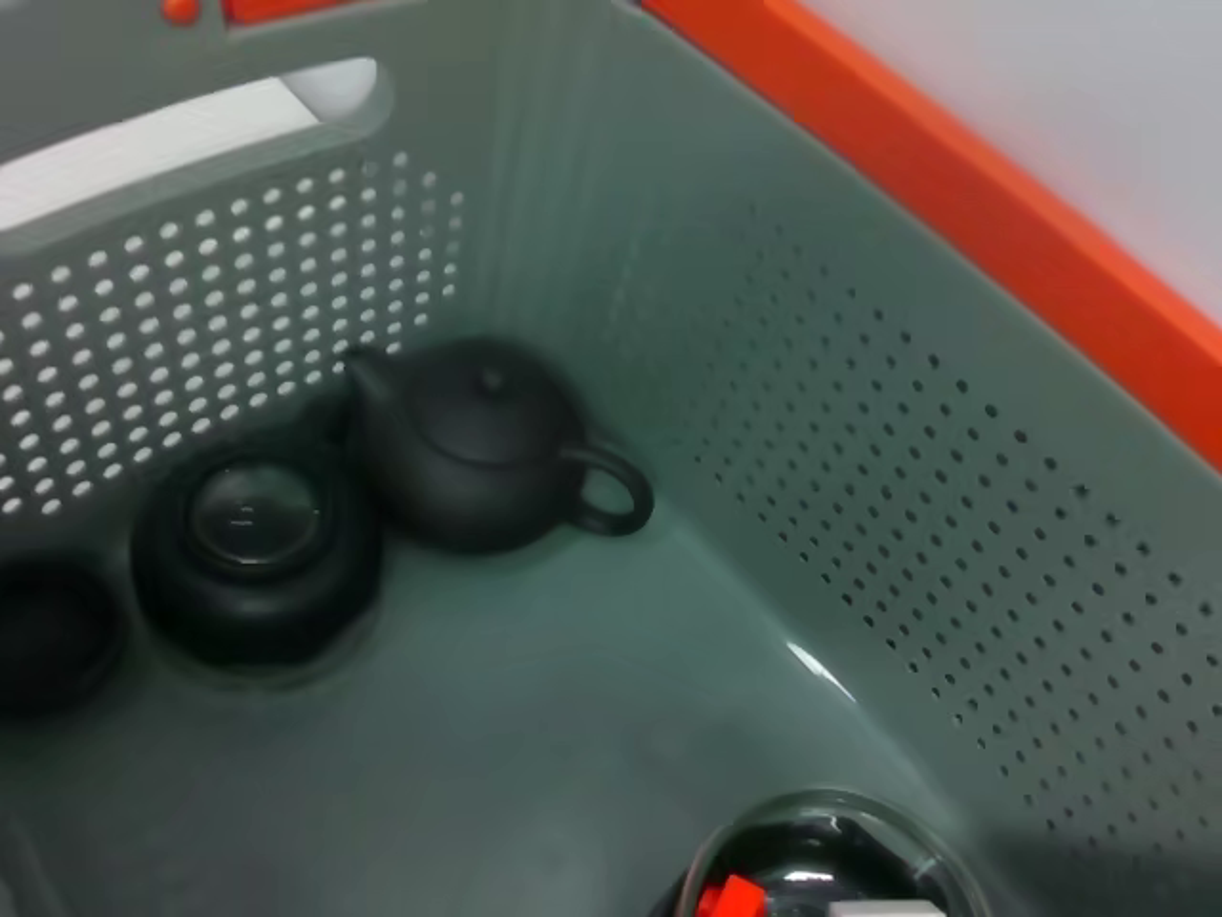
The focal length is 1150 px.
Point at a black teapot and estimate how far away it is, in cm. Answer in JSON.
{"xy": [472, 447], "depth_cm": 37.6}
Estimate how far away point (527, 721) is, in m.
0.378
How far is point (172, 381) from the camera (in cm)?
35.1
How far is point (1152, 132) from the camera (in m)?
0.261
